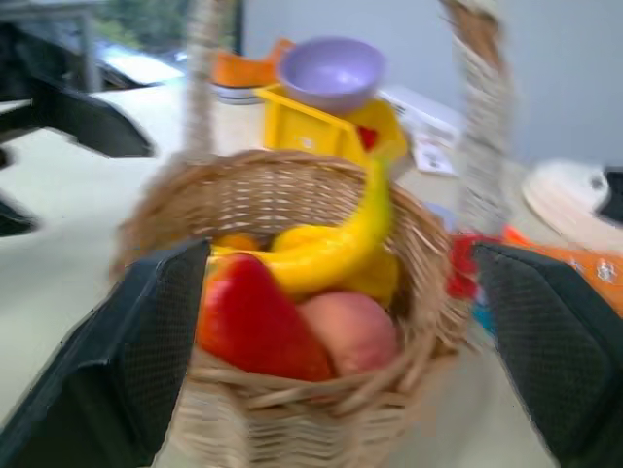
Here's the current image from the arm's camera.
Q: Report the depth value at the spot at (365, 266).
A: 25.6cm
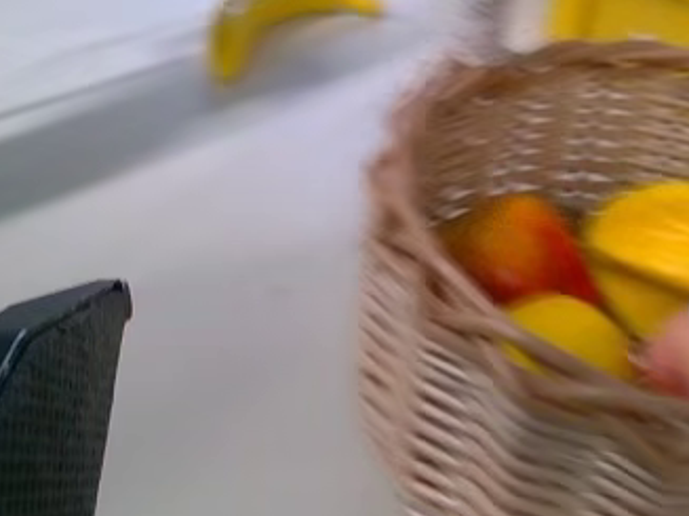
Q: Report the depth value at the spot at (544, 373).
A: 20.0cm
